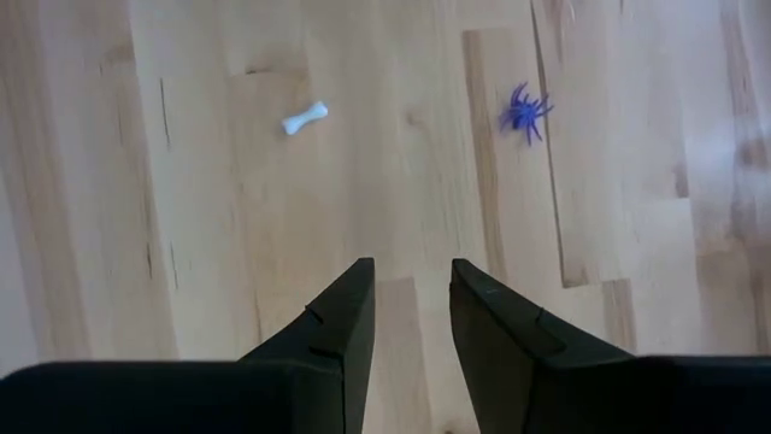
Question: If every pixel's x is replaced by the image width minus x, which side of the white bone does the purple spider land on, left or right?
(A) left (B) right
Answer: A

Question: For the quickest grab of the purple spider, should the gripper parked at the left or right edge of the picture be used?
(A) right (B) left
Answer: A

